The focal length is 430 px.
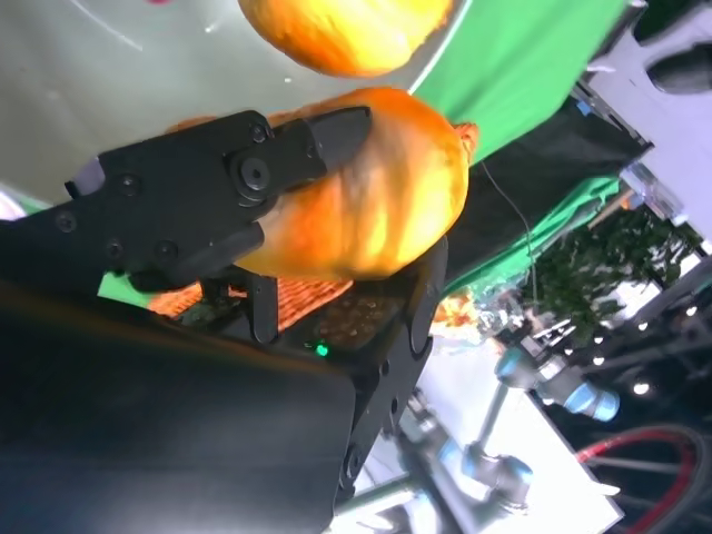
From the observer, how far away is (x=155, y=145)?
0.07 meters

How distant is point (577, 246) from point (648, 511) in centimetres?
204.9

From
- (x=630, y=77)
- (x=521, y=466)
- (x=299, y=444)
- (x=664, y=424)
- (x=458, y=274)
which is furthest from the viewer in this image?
(x=664, y=424)

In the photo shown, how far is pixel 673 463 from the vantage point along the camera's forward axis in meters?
3.46

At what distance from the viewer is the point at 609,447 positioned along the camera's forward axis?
12.393 feet

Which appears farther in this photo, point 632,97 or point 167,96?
point 632,97

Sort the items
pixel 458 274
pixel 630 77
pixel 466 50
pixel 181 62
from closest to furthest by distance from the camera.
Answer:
pixel 181 62, pixel 466 50, pixel 458 274, pixel 630 77

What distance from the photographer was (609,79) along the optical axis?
2.26 metres

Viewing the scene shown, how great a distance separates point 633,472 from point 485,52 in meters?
4.20

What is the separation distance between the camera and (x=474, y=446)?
1491 millimetres

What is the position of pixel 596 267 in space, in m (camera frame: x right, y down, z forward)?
(1.972, 0.017, 3.604)

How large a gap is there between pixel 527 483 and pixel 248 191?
5.493 ft

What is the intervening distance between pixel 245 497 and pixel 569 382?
1.09 meters

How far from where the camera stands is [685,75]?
26.9cm

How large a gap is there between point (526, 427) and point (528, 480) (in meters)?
0.30

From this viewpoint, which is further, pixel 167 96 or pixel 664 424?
pixel 664 424

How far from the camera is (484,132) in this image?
22.51 inches

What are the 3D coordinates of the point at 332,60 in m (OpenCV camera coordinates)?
(-0.008, -0.056, 0.118)

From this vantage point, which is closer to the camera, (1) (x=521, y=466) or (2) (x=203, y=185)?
(2) (x=203, y=185)

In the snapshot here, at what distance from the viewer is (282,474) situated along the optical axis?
0.216 feet

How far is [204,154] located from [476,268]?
0.86m

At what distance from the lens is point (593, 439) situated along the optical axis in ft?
12.79

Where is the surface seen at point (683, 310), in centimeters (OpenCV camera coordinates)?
(309.4, 43.7, 411.2)
